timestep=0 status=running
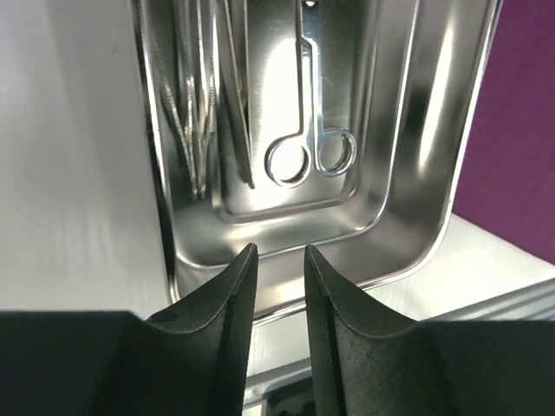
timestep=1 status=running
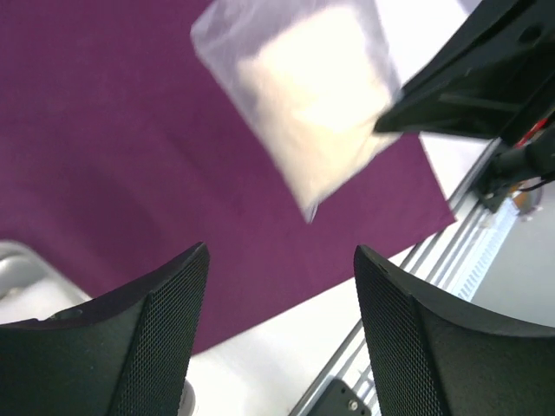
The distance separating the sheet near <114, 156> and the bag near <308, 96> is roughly 28.7 cm.
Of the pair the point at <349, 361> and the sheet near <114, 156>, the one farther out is the point at <349, 361>.
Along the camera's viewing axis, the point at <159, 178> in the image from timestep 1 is 39.0 cm out.
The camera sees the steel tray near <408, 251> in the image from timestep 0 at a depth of 20.4 cm.
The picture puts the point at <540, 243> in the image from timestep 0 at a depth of 36.0 cm.
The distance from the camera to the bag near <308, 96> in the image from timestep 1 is 16.9 cm.
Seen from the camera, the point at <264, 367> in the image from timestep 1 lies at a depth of 39.6 cm.
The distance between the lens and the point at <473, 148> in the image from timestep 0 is 25.1 cm.
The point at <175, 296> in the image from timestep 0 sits 13.4 cm from the camera.
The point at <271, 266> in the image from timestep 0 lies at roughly 19.4 cm from the camera.
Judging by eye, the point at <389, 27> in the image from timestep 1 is 61.5 cm from the camera.
